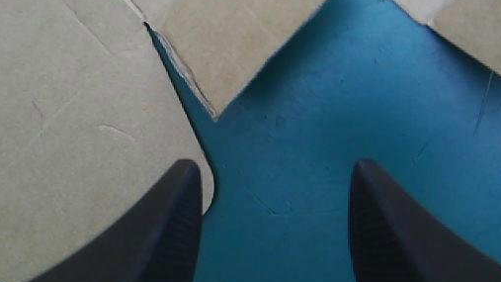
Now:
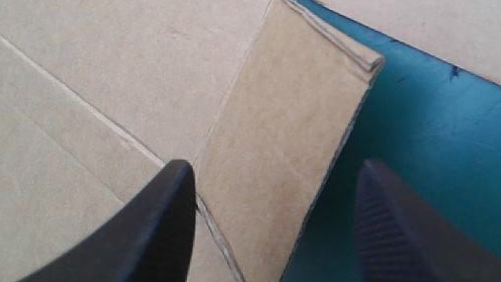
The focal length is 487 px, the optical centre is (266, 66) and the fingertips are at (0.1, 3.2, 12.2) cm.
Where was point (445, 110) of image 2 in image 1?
[367, 21]
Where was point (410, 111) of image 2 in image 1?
[344, 15]
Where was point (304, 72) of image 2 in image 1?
out of view
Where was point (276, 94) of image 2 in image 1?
out of view
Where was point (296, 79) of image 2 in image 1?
out of view
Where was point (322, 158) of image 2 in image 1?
[291, 24]
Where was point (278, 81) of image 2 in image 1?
out of view
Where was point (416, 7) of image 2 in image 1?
out of view
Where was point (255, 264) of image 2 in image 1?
[215, 85]
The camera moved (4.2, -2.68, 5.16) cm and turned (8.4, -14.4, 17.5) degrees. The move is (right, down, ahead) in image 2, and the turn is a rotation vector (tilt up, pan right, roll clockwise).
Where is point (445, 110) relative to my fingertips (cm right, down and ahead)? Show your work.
Same point in image 1: (367, 21)
Lens distortion: small
With the camera's turn undone = (367, 21) rotated by (-8.4, 14.4, -17.5) degrees = (492, 41)
Disparity in y = 41 - 110 = -69 px
Pixels from centre = 41 - 66 = -25 px
Depth = (focal length · move down - pixels from centre · move ahead) / disparity = (487 · (-2.68) - (-25) · 5.16) / (-69) = (-1305.16 - (-129)) / (-69) = -1176.16 / (-69) = 17.0 cm
Right of the camera = (x - centre x) · depth / focal length = (445 - 266) · 17.0 / 487 = 6.2 cm
Down from the camera = (y - centre y) · depth / focal length = (110 - 66) · 17.0 / 487 = 1.5 cm
From the fingertips = (right, down, depth) - fingertips = (6.2, 1.5, 17.0) - (0.1, 3.2, 12.2) = (6.1, -1.7, 4.8) cm
Would closing now pinch that exact spot? no
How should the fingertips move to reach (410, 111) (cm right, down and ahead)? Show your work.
Same point in image 1: (344, 15)
Lens distortion: small
With the camera's turn undone = (344, 15) rotated by (-8.4, 14.4, -17.5) degrees = (465, 43)
Disparity in y = 43 - 111 = -68 px
Pixels from centre = 43 - 66 = -23 px
Depth = (focal length · move down - pixels from centre · move ahead) / disparity = (487 · (-2.68) - (-23) · 5.16) / (-68) = (-1305.16 - (-118.68)) / (-68) = -1186.48 / (-68) = 17.4 cm
Right of the camera = (x - centre x) · depth / focal length = (410 - 266) · 17.4 / 487 = 5.1 cm
Down from the camera = (y - centre y) · depth / focal length = (111 - 66) · 17.4 / 487 = 1.6 cm
From the fingertips = (right, down, depth) - fingertips = (5.1, 1.6, 17.4) - (0.1, 3.2, 12.2) = (5.0, -1.6, 5.2) cm
Would closing now pinch that exact spot? no
